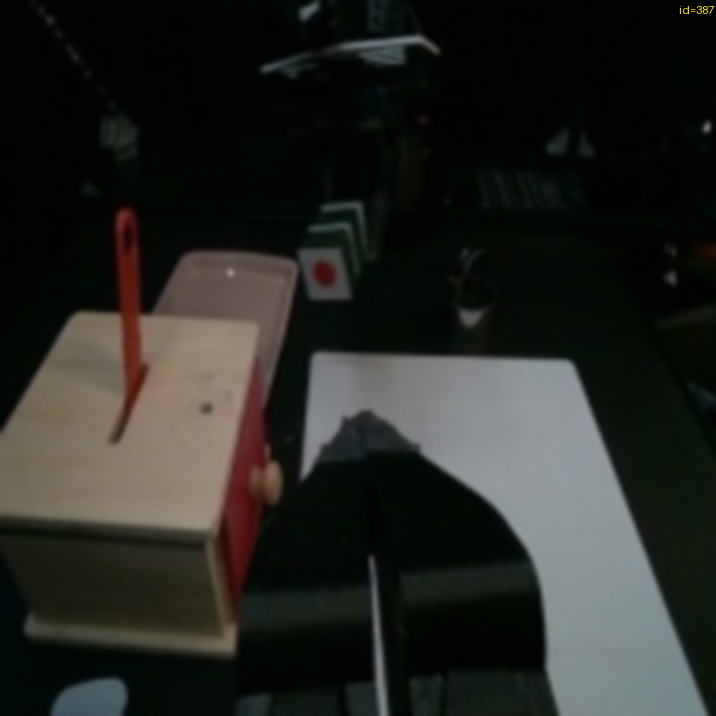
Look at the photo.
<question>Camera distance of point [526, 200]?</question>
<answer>71.6 centimetres.</answer>
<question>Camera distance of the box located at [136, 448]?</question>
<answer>30.0 centimetres.</answer>
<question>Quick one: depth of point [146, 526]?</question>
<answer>27.0 centimetres.</answer>
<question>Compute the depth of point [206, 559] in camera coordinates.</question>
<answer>28.7 centimetres.</answer>
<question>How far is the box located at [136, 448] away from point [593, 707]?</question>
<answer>29.9 centimetres.</answer>
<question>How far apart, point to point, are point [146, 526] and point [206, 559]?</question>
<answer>3.7 centimetres.</answer>
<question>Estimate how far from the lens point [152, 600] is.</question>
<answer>31.1 centimetres.</answer>
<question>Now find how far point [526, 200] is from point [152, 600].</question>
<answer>60.4 centimetres.</answer>
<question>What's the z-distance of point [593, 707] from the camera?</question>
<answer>31.4 centimetres.</answer>
